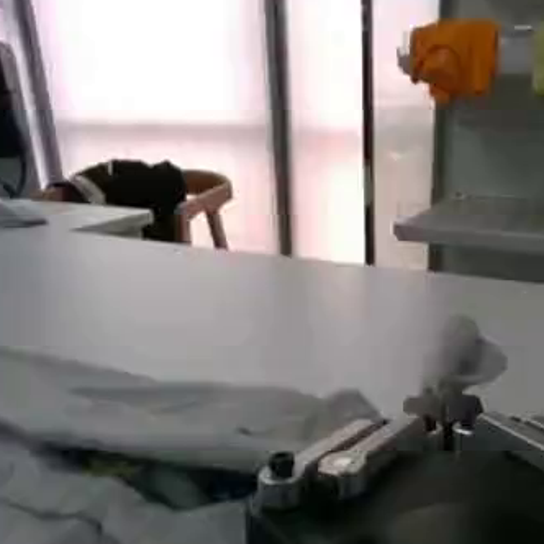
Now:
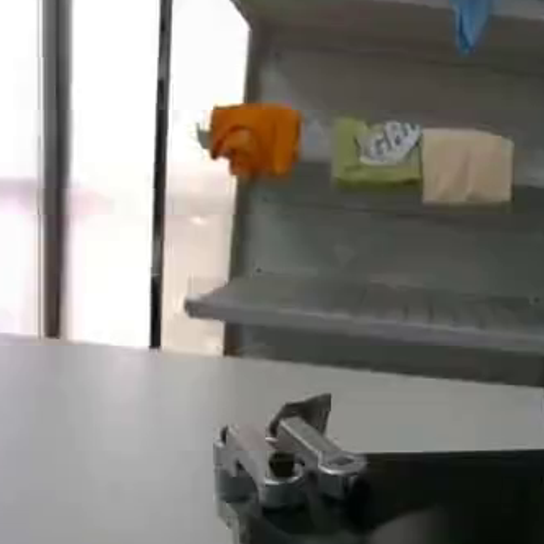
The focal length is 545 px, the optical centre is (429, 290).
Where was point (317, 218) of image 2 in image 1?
[516, 136]
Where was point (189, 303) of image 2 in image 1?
[397, 227]
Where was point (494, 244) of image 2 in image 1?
out of view
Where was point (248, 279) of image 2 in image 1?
[449, 202]
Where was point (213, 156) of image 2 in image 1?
[414, 80]
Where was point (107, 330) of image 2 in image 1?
[331, 251]
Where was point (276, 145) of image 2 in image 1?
[474, 61]
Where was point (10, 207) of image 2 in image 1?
[250, 147]
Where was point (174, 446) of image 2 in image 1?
[397, 356]
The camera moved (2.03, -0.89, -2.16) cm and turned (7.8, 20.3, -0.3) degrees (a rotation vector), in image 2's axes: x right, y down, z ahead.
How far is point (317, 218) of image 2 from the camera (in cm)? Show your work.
Same point in image 1: (516, 136)
Lens distortion: small
With the camera's turn undone = (516, 136) rotated by (-7.8, -20.3, 0.3) degrees = (321, 214)
Disparity in x = 321 − 317 = 4 px, too small to triangulate
Depth by eye ≈ 151.5 cm
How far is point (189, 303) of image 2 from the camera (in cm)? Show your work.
Same point in image 1: (397, 227)
Lens distortion: small
With the camera's turn undone = (397, 227) rotated by (-7.8, -20.3, 0.3) degrees = (191, 299)
Disparity in y = 299 − 303 = -4 px, too small to triangulate
Depth by eye ≈ 117.5 cm
